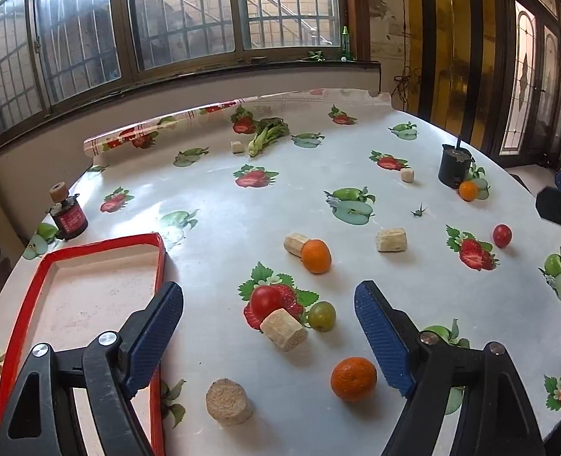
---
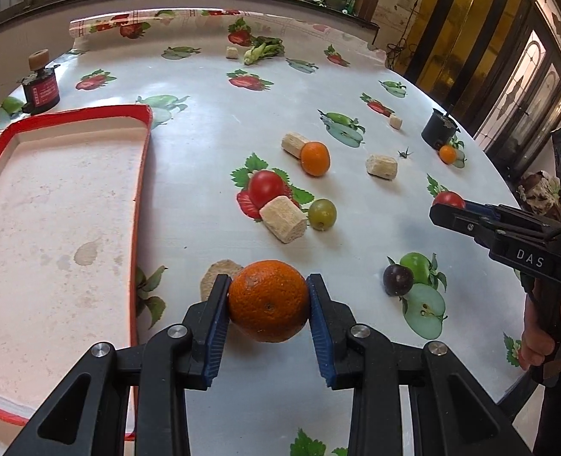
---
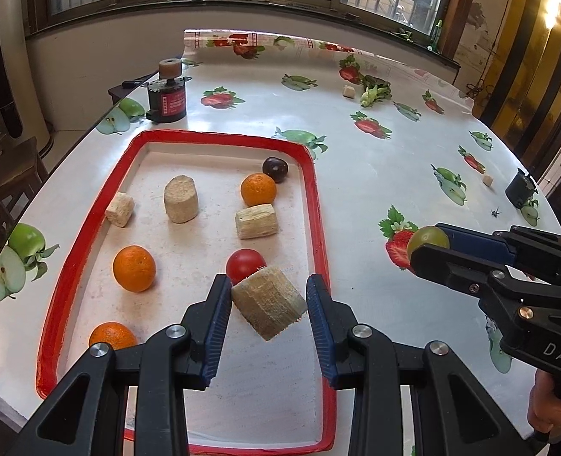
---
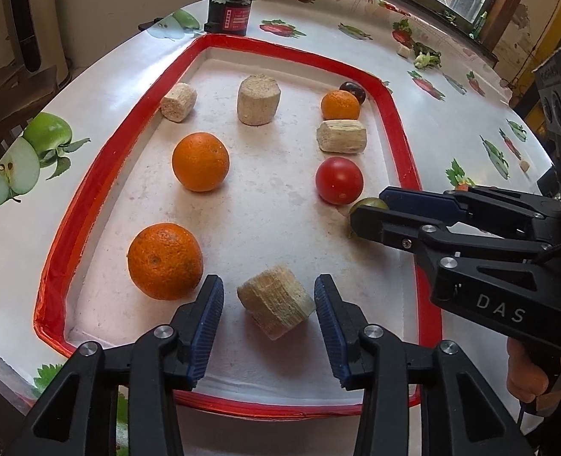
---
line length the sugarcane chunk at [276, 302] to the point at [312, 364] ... 47 millimetres
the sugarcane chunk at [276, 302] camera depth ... 113 millimetres
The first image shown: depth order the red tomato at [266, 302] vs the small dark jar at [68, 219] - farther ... The small dark jar
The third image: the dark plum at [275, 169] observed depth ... 276 millimetres
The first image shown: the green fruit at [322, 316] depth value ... 219 millimetres
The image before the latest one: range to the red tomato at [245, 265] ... 193 millimetres
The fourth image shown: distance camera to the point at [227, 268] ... 140 millimetres
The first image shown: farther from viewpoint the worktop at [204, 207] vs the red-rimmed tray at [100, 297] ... The worktop
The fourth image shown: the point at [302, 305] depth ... 114 millimetres
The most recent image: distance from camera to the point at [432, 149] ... 256 millimetres
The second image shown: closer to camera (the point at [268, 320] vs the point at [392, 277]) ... The point at [268, 320]
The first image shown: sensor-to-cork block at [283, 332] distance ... 207 millimetres
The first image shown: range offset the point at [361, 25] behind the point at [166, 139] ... 474 millimetres
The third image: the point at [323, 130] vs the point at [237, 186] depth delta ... 107 millimetres
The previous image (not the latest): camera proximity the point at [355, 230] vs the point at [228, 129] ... The point at [355, 230]
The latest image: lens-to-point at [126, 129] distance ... 139 millimetres
